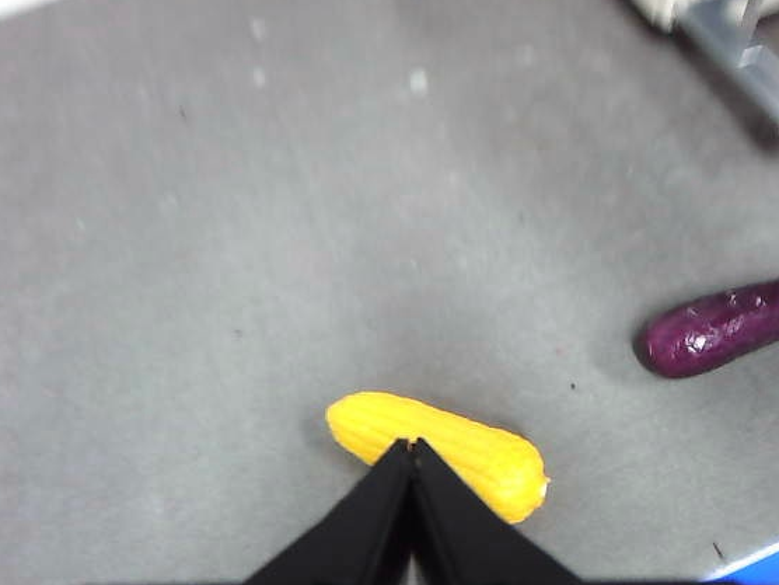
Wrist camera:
Operator: How big is the sideways gap from the hand to the yellow corn cob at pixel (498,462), and which way? In inches, please. Number only. Use signs: + is right.
Robot: 1.8
Operator: The eggplant, relative to the gripper: left side or right side?
Robot: right
Operator: How far forward must the end effector still travel before its fingertips draw level with the yellow corn cob? In inches, please. Number only.
Robot: 7.4
